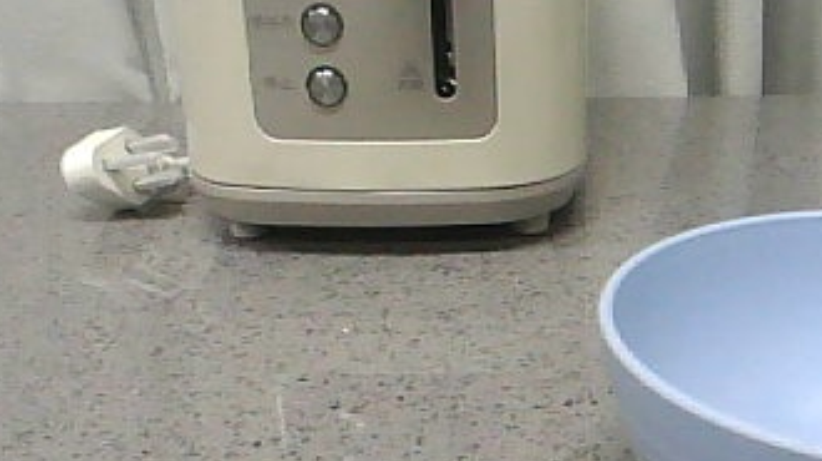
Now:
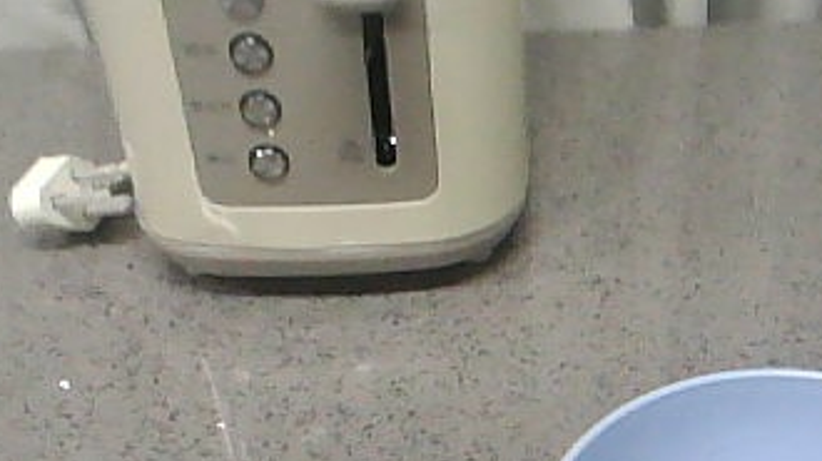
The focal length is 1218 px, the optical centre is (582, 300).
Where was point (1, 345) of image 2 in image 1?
[34, 279]
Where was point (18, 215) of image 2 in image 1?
[68, 176]
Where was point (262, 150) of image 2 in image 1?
[321, 72]
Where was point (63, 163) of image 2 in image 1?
[118, 133]
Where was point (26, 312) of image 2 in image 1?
[63, 258]
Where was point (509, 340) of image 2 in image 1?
[565, 284]
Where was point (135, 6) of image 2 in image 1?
out of view
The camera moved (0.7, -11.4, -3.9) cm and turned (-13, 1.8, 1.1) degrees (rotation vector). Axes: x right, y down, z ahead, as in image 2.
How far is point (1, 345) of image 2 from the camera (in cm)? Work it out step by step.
Same point in image 1: (34, 279)
Lens distortion: small
Corrected for the turn = (34, 279) rotated by (13, -1.8, -1.1) degrees = (-33, 6)
Disparity in y = 6 - 345 = -339 px
Pixels from centre = 6 - 300 = -294 px
Depth = (focal length · move down - pixels from centre · move ahead) / disparity = (1218 · (-11.4) - (-294) · (-3.9)) / (-339) = (-13885.2 - 1146.6) / (-339) = -15031.8 / (-339) = 44.3 cm
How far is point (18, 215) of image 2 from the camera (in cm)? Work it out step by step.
Same point in image 1: (68, 176)
Lens distortion: small
Corrected for the turn = (68, 176) rotated by (13, -1.8, -1.1) degrees = (-10, -108)
Disparity in y = -108 - 215 = -323 px
Pixels from centre = -108 - 300 = -408 px
Depth = (focal length · move down - pixels from centre · move ahead) / disparity = (1218 · (-11.4) - (-408) · (-3.9)) / (-323) = (-13885.2 - 1591.2) / (-323) = -15476.4 / (-323) = 47.9 cm
